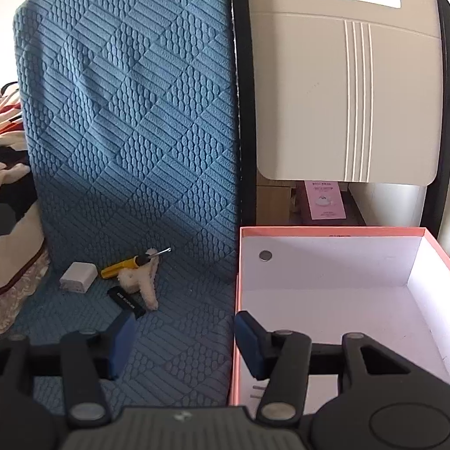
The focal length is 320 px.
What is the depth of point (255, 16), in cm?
33.8
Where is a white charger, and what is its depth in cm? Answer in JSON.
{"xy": [79, 278], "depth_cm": 53.8}
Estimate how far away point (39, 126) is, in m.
0.476
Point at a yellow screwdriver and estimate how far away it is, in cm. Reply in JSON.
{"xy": [131, 265], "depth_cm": 52.6}
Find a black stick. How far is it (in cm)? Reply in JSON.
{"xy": [128, 302], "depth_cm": 50.5}
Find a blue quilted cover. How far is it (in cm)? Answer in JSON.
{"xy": [127, 114], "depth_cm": 44.5}
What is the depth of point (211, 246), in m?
0.511
